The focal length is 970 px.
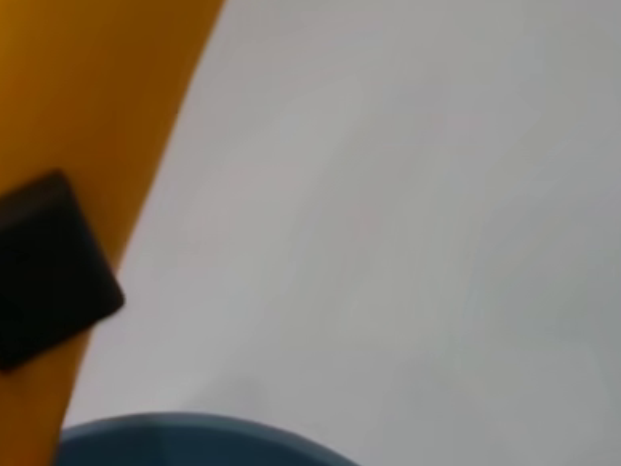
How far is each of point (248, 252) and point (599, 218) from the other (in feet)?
0.480

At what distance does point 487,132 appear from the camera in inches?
16.51

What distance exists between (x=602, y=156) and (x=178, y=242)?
187 millimetres

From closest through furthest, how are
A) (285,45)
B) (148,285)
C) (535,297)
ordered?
(535,297) → (148,285) → (285,45)

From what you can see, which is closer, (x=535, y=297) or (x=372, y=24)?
(x=535, y=297)

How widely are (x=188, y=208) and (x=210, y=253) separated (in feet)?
0.115

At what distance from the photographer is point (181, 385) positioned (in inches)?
15.23

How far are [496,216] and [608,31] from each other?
109 millimetres

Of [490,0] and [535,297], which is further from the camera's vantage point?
[490,0]

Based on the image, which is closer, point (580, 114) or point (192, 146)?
point (580, 114)

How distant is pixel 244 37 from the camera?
1.756 feet

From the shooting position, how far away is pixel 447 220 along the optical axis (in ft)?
1.294

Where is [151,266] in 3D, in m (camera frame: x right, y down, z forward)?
(-0.073, 0.015, 0.440)

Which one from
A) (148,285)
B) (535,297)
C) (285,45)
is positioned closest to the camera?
(535,297)

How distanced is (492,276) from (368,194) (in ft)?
0.246

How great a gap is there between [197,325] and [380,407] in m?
0.097

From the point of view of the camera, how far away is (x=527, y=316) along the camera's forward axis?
35.1cm

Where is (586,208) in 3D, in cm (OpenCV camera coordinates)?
(10.5, -0.9, 37.4)

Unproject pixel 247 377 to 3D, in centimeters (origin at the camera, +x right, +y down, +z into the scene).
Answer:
(-2.5, 5.7, 37.7)

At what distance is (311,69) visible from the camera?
49.4cm

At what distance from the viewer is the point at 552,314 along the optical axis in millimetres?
348

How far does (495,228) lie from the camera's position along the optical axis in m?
0.383

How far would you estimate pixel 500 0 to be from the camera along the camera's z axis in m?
0.476
